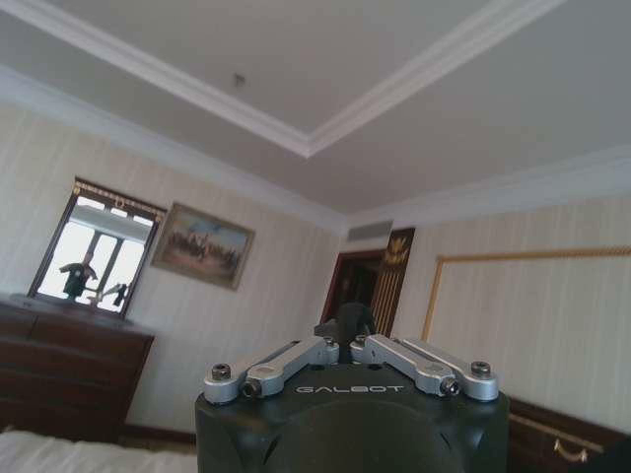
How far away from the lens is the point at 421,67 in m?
1.844

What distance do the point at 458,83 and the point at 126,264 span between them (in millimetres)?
2791

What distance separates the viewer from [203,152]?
11.443 feet

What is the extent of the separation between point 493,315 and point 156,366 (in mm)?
2667

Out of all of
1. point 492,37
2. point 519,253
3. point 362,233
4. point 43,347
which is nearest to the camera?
point 492,37

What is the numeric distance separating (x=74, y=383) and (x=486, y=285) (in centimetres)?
276.4

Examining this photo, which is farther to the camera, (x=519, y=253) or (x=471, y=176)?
(x=471, y=176)

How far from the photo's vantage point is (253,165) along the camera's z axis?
11.351ft

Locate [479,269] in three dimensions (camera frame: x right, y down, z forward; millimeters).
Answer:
(1026, 177, 2437)

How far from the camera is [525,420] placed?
5.962 feet

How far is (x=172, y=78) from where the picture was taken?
100.02 inches

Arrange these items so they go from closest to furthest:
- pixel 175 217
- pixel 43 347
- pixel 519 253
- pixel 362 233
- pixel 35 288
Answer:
pixel 519 253
pixel 43 347
pixel 35 288
pixel 175 217
pixel 362 233

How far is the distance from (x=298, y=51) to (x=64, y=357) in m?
2.450

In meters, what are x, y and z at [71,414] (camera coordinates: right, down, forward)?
(-1.642, 1.165, 2.601)

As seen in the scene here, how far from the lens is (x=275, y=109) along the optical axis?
8.751ft

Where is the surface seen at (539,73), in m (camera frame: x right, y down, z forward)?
(0.914, -0.686, 1.578)

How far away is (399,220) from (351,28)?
1864 millimetres

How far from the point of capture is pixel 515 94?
1.736 m

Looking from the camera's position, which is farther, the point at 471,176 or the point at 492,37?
the point at 471,176

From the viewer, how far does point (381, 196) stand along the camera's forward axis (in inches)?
132.64

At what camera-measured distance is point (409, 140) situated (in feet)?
7.748

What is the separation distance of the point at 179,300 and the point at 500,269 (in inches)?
100.88

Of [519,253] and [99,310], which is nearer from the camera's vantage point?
[519,253]
